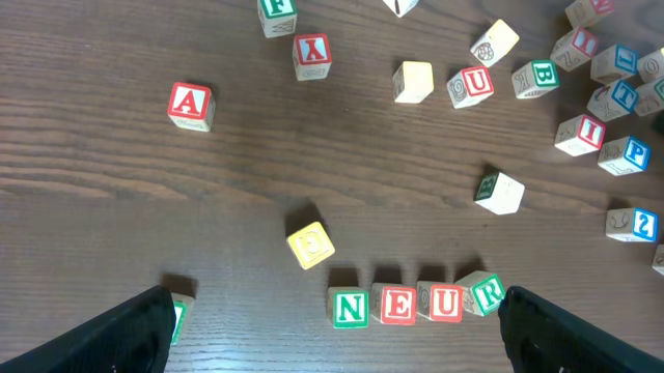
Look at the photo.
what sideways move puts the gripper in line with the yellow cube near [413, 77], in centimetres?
For the yellow cube near [413, 77]: 7.5 centimetres right.
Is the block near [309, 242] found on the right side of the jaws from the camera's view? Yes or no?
no
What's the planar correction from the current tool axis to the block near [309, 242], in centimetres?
The in-plane displacement from the gripper axis to the block near [309, 242] amounts to 2.0 centimetres left and 9.2 centimetres down.
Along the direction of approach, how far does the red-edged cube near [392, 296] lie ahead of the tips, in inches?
5.7 inches or so.
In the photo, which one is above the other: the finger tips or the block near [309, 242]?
The block near [309, 242] appears above the finger tips in the photo.
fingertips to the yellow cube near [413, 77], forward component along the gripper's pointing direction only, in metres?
About 0.264 metres along the axis.
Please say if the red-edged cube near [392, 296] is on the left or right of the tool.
Hmm, right.
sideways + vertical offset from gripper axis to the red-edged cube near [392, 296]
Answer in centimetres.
Move the gripper 5.0 centimetres right and 13.7 centimetres down.
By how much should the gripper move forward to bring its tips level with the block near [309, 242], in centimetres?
About 15.9 centimetres along the axis.
